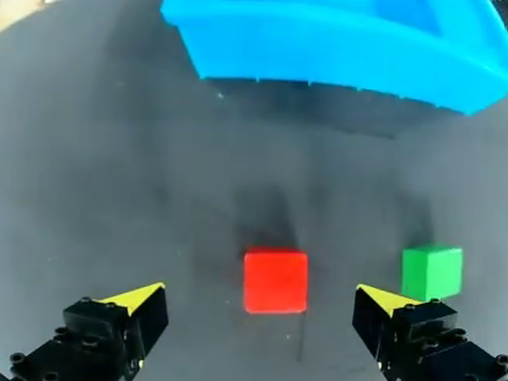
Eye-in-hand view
To widen the gap between the red cube at 275,272 and the green cube at 430,267 by nudging only the green cube at 430,267, which side of the green cube at 430,267 do you touch, right or left, in the camera's view? Answer in JSON.
Answer: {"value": "left"}
If you swept your gaze across the photo from one side edge to the other, which edge, right or left, should you start from to reach the green cube at 430,267 as late as possible? Answer in JSON.
Answer: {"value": "left"}
